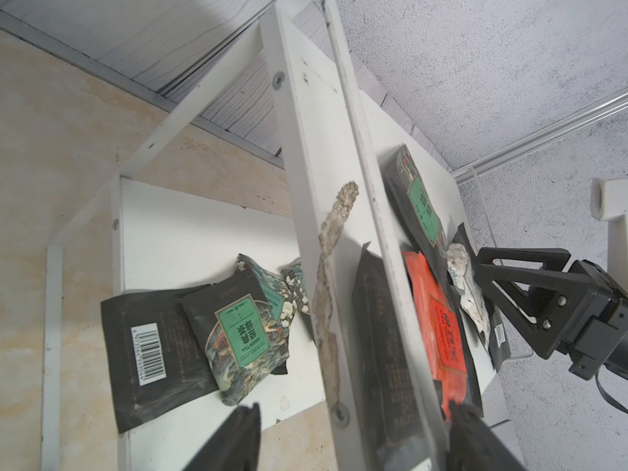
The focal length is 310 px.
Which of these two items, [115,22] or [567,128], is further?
[567,128]

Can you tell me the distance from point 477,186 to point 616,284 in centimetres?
68.3

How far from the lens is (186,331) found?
0.784 feet

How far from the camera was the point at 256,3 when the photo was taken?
388 millimetres

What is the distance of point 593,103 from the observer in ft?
2.130

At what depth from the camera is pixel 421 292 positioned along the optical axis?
0.152 m

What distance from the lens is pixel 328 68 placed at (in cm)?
16.6

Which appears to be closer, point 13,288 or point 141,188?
point 141,188

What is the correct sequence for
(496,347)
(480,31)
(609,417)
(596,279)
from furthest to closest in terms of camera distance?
(609,417) → (480,31) → (496,347) → (596,279)

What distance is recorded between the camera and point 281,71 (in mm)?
137

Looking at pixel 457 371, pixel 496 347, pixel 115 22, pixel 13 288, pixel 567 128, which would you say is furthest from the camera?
pixel 567 128

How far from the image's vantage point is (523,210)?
2.441 ft

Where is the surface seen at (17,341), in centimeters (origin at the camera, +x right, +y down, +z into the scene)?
(-25.8, 8.7, 29.9)

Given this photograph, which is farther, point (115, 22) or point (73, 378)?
point (115, 22)

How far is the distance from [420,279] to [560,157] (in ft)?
2.622

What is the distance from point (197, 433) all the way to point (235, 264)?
0.412 feet

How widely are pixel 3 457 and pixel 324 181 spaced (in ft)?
1.129

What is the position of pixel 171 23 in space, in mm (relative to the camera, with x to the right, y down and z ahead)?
(-168, -238, 394)

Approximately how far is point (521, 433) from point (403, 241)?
31.29 inches

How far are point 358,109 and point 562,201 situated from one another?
32.25 inches

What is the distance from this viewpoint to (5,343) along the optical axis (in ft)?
0.964

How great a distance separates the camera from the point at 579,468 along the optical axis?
1.972ft

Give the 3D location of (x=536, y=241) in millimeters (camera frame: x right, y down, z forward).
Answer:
(549, 14, 715)
